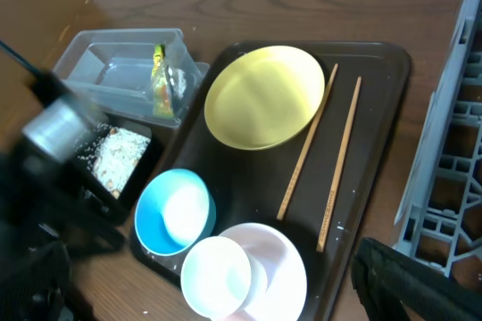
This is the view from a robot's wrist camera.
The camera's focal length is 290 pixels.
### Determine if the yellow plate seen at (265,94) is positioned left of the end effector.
No.

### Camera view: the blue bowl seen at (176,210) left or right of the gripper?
Left, no doubt.

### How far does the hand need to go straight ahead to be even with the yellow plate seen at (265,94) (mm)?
Around 378 mm to go.

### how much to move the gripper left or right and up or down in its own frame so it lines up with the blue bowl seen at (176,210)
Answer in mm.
You'd move 47 mm left and 180 mm down.

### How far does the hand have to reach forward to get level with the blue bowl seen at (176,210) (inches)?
Close to 11.5 in.

